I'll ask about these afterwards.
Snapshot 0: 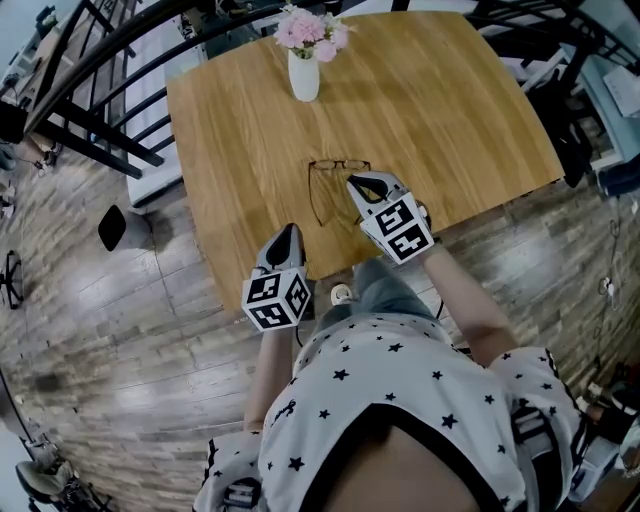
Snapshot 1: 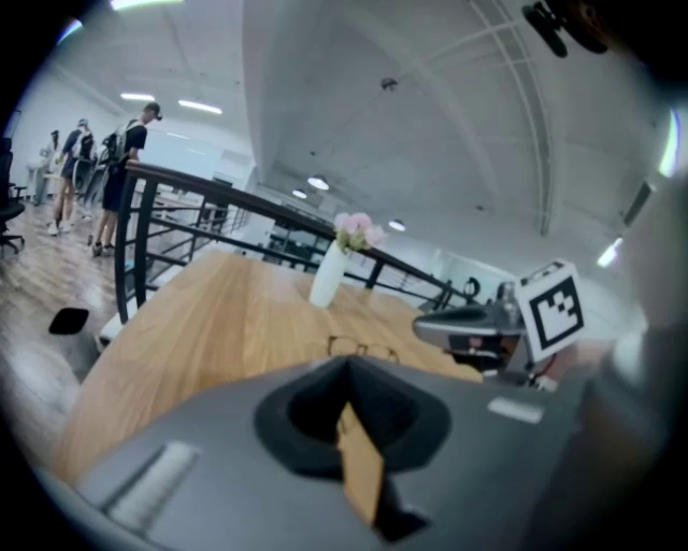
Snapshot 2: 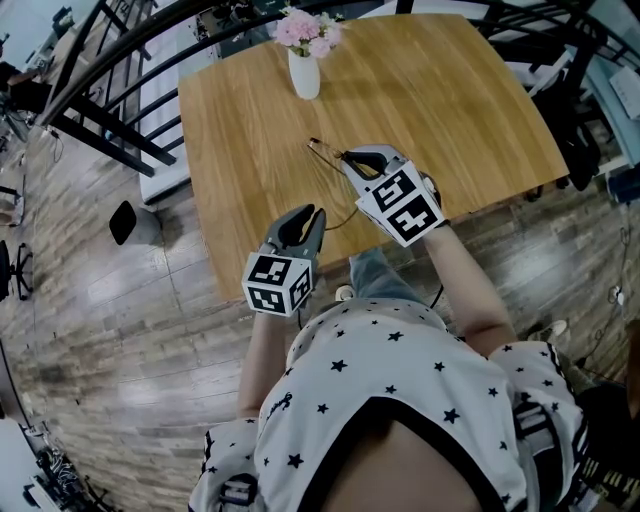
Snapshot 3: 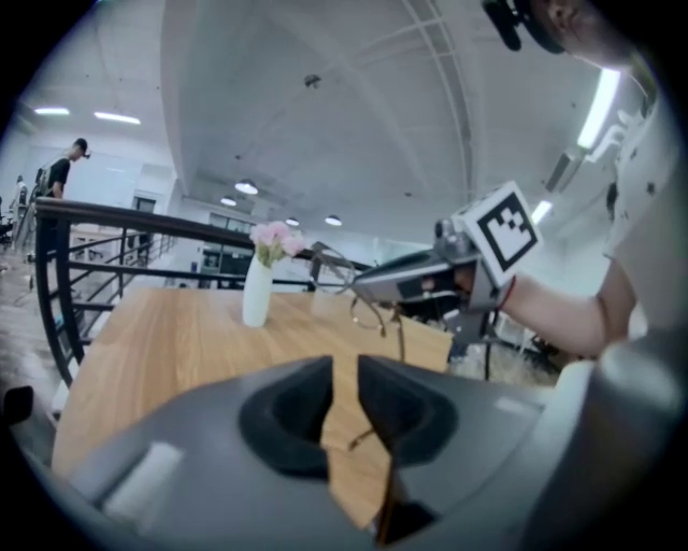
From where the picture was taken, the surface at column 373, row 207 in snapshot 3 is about 17.1 feet away.
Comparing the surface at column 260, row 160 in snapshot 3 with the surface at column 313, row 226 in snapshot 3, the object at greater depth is the surface at column 313, row 226 in snapshot 3.
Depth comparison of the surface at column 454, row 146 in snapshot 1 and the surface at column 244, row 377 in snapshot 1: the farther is the surface at column 454, row 146 in snapshot 1.
